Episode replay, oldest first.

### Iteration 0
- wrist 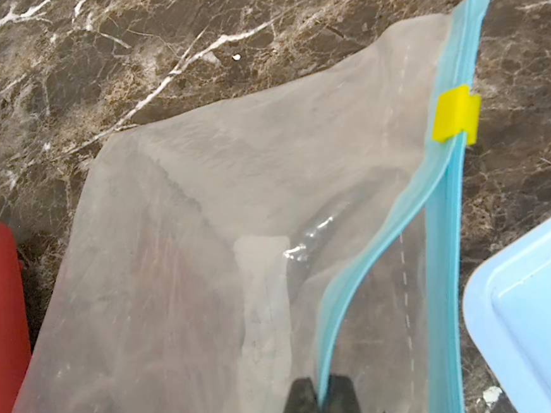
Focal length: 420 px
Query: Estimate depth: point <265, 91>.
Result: about 303 mm
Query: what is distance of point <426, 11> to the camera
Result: about 264 mm
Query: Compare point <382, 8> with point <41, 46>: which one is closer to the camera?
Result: point <382, 8>

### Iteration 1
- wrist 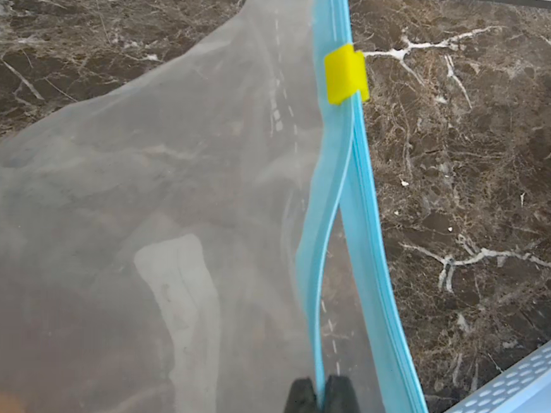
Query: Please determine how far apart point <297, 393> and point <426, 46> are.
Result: about 456 mm
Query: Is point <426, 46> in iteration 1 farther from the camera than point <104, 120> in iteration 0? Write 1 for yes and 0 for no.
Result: 1

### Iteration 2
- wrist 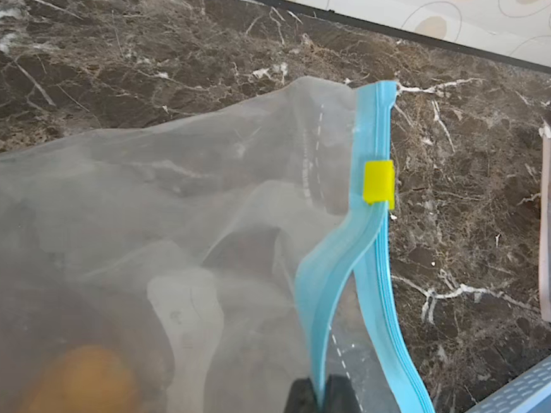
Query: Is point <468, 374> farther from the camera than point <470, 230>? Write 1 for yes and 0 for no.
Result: 0
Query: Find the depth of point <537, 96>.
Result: about 601 mm
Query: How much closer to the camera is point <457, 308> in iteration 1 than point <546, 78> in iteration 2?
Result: 276 mm
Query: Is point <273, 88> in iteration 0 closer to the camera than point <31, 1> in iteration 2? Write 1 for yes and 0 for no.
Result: 1
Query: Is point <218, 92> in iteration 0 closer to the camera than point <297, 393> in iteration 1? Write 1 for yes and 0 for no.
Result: 0
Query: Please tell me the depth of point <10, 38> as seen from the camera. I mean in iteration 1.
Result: about 350 mm
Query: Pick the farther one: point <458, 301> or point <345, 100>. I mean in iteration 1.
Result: point <458, 301>
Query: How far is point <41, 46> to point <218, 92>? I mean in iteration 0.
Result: about 216 mm
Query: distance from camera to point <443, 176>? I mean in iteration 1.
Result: about 402 mm
